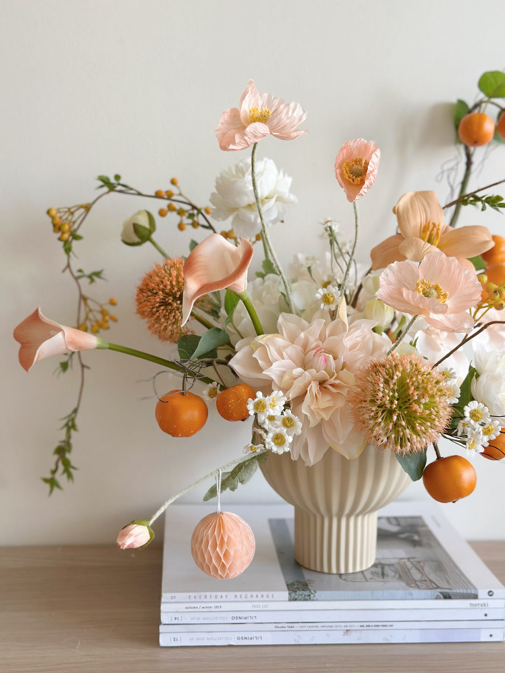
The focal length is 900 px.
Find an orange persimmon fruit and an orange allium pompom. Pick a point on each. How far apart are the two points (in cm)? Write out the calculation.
Orange persimmon fruit: at (450, 478), depth ~ 91.1 cm
Orange allium pompom: at (400, 402), depth ~ 87.1 cm
Gap in the image plane ~ 9.8 cm
Depth gap = 91.1 - 87.1 = 4.0 cm
Straight-line distance = sqrt(gap in the image plane**2 + depth gap**2) = sqrt(9.8**2 + 4.0**2) = 10.6 cm
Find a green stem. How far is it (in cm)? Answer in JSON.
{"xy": [266, 235], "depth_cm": 92.8}
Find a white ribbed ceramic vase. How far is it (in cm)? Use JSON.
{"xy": [337, 505], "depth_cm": 100.8}
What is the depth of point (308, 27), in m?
1.16
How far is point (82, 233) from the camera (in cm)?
117.1
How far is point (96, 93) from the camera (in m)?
1.15
